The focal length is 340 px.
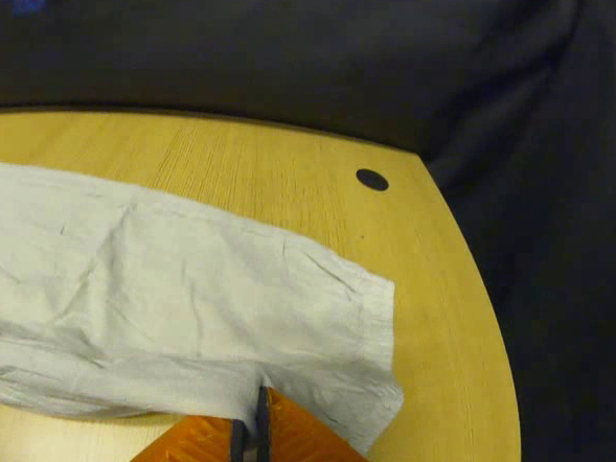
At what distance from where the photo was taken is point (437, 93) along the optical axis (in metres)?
0.504

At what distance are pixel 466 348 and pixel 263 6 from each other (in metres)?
0.559

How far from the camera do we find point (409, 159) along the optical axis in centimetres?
61.6

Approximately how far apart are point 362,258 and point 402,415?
8.02 inches

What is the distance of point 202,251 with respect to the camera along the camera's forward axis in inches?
12.17

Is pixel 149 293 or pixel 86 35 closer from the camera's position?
pixel 149 293

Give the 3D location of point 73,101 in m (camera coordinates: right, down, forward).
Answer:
(-0.389, -0.270, 0.434)

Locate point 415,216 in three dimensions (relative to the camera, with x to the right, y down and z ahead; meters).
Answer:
(0.163, -0.025, 0.483)

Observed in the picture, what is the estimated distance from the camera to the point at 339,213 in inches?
17.24

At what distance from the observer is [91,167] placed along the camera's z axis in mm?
375

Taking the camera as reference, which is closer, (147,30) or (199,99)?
(147,30)

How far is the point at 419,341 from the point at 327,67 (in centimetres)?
44.2

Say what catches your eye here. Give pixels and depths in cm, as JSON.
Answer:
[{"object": "counter", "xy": [226, 156], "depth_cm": 46.9}]

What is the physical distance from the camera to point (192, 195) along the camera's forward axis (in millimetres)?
389

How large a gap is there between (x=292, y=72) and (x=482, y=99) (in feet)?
1.156

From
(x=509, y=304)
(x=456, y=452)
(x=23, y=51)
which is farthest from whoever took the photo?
(x=509, y=304)

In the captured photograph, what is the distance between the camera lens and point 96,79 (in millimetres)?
410

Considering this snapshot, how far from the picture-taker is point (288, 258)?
13.24 inches
